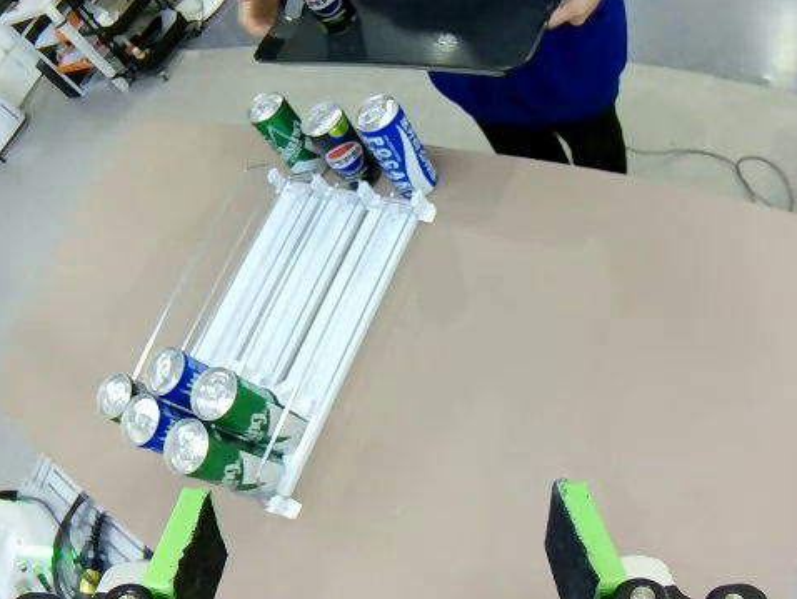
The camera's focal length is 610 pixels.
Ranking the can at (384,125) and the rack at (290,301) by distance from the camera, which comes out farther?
The rack.
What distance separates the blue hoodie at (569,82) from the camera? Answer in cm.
86.9 cm.
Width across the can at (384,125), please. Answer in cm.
4.8 cm.
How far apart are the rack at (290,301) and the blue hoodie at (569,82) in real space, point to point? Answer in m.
0.538 m.
